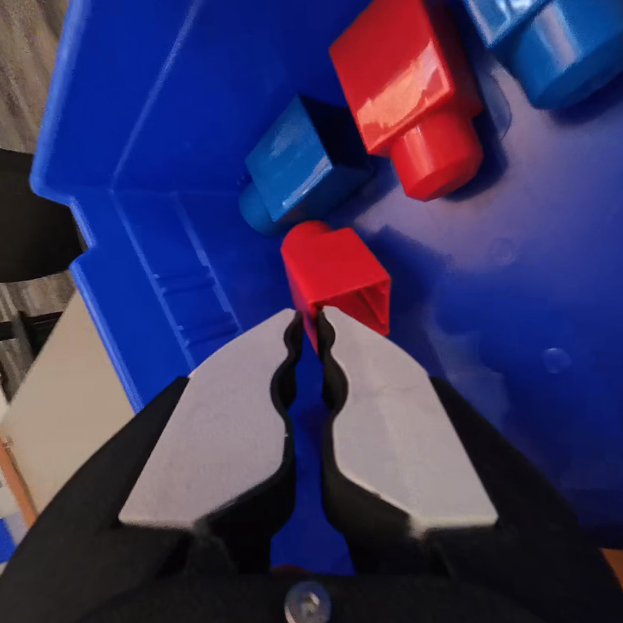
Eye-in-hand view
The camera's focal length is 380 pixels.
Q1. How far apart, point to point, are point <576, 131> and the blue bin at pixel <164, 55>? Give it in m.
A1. 0.128m.

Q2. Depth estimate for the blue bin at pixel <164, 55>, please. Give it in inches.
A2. 4.7in.

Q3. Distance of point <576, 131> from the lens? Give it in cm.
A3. 12.3cm.

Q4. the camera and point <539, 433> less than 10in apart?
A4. Yes.

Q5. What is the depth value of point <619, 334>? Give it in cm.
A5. 12.5cm.

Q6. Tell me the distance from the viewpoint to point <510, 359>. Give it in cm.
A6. 14.7cm.

